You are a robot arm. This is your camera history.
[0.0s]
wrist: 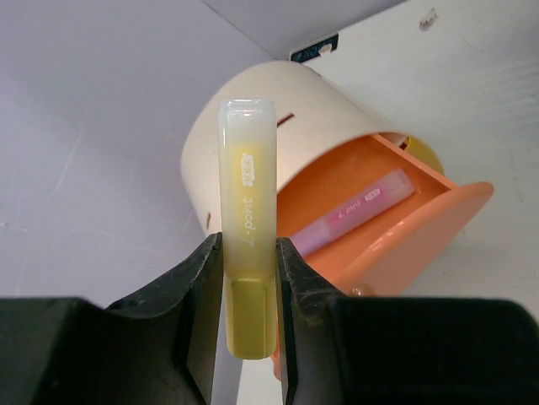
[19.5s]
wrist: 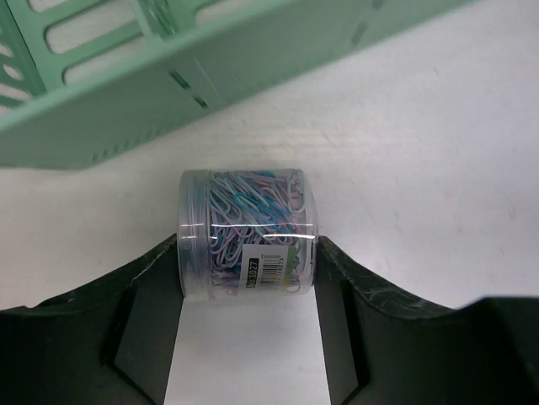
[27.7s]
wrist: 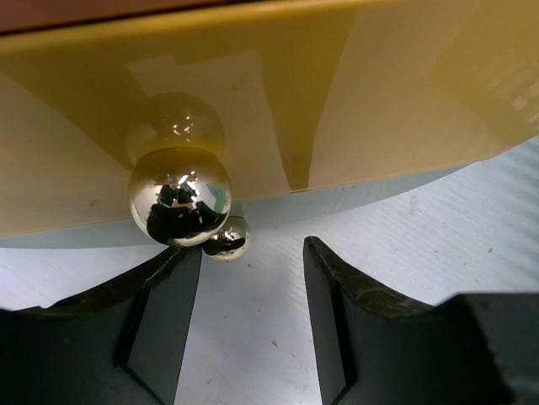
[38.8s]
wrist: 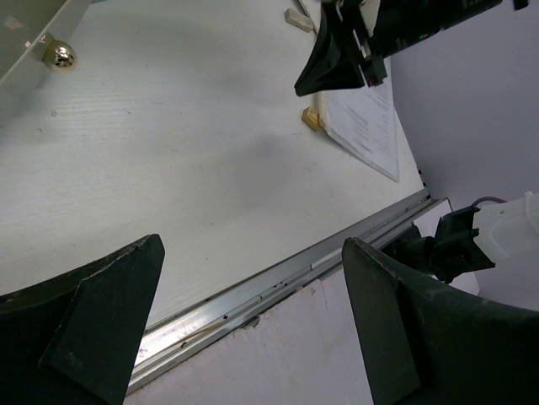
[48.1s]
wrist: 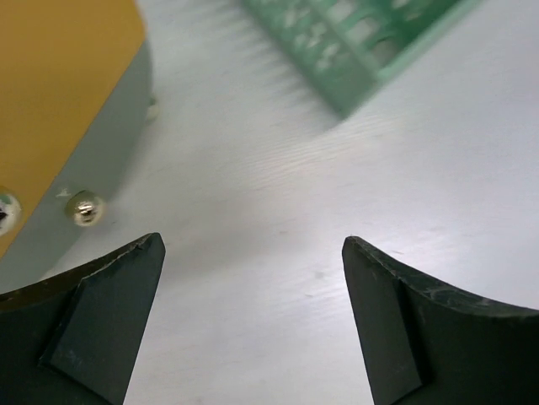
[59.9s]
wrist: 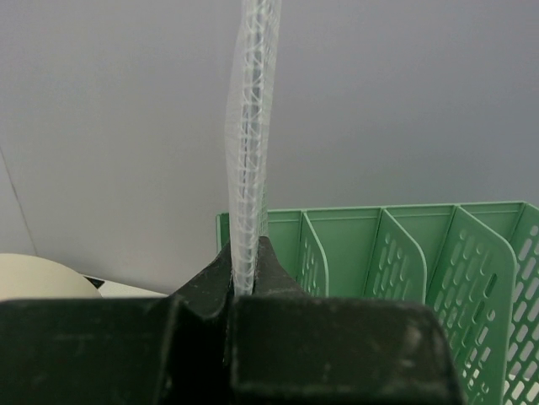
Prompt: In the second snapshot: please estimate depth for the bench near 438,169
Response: 18.9cm

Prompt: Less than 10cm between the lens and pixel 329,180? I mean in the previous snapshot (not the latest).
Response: no

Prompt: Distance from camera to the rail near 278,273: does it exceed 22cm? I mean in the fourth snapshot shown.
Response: yes

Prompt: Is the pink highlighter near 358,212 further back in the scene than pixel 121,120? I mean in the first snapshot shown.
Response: no

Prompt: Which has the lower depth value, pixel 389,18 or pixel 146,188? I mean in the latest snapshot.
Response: pixel 389,18

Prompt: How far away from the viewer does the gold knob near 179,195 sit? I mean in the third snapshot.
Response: 7.8cm

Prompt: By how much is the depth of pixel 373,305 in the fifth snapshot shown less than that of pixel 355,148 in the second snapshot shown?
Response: 8.2cm

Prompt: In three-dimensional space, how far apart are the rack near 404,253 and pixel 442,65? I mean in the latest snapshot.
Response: 19.9cm

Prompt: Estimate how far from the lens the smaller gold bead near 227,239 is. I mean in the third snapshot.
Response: 15.1cm

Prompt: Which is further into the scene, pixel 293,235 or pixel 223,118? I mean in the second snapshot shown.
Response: pixel 223,118

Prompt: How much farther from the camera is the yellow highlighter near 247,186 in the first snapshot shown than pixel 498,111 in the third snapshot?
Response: 4.6cm

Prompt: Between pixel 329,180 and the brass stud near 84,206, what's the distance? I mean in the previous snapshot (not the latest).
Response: 18.6cm

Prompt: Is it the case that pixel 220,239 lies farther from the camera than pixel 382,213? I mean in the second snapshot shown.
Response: no

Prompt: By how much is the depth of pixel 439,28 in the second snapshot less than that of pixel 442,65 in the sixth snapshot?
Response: 15.0cm

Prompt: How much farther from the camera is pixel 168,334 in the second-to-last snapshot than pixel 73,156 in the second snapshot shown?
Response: 11.2cm

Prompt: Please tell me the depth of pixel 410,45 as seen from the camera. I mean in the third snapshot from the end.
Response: 30.6cm

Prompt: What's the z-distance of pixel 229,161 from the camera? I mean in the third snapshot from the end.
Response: 39.2cm

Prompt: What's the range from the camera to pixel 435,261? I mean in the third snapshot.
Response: 20.5cm

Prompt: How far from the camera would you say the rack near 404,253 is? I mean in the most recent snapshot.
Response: 28.9cm

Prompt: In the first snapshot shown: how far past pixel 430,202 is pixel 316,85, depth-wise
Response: 12.1cm

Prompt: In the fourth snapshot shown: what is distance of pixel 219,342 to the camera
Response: 32.6cm

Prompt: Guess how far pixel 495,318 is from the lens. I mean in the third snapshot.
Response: 3.2cm

